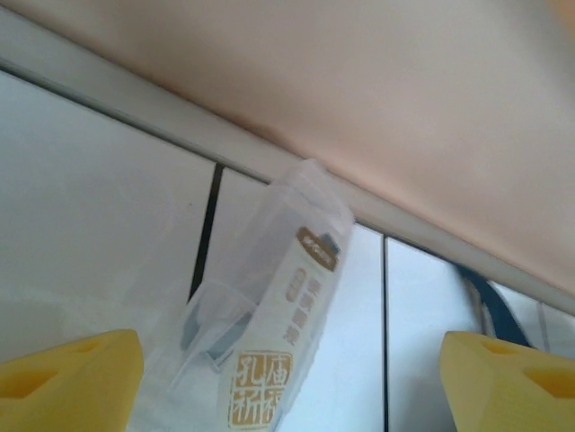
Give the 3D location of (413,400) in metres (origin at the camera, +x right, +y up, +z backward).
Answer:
(0.062, -0.089, -0.172)

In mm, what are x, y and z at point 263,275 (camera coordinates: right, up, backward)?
(-8, -20, -122)

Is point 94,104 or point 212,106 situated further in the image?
point 212,106

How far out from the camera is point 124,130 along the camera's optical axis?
0.121m

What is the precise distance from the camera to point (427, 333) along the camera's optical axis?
0.192m

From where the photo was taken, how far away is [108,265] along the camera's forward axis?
107 millimetres

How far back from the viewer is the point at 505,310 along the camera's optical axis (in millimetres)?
219

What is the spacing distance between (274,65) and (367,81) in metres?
0.037

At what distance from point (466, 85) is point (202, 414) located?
0.152 metres

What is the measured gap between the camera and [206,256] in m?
0.127

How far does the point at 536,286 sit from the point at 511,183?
0.566 ft

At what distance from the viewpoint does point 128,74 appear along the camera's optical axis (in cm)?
12.7

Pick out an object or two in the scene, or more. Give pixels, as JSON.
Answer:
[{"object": "small clear packet", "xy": [279, 307]}]

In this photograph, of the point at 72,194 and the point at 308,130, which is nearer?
the point at 72,194

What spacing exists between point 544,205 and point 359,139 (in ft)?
0.447

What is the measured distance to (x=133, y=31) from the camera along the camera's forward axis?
0.122 metres

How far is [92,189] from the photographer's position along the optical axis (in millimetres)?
110

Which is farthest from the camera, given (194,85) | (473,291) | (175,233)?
(473,291)
